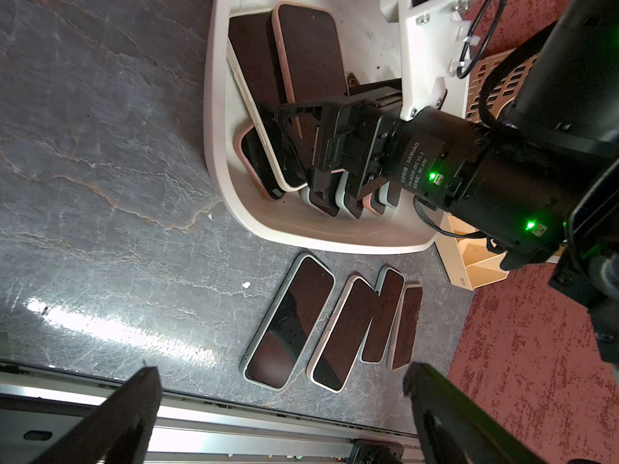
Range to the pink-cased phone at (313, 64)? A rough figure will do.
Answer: Approximately 26cm
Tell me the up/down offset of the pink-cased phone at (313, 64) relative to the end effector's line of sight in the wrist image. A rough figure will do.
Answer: 11cm up
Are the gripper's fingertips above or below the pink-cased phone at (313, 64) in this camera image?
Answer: Below
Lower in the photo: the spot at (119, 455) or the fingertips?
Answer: The spot at (119, 455)
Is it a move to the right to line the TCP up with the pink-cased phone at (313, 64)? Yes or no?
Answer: Yes
